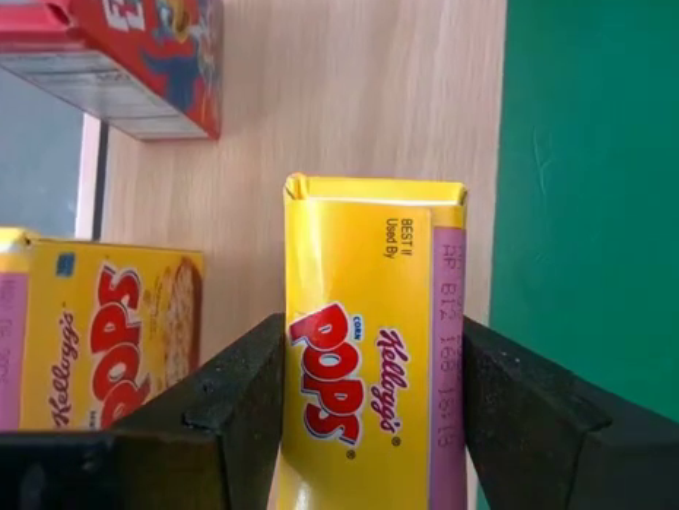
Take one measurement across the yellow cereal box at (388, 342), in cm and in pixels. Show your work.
Physical span ≈ 3.2 cm
Opposite edges: (286, 342), (460, 342)
Span in the image = 460 − 286 = 174 px
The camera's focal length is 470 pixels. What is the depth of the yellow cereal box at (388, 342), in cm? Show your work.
Depth = focal length × physical span ÷ span in the image = 470 × 3.2 ÷ 174 = 8.6 cm
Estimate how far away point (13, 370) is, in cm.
11.5
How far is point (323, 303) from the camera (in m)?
0.086
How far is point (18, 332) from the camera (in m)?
0.115
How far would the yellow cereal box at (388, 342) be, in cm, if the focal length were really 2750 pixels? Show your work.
Depth = focal length × physical span ÷ span in the image = 2750 × 3.2 ÷ 174 = 50.6 cm
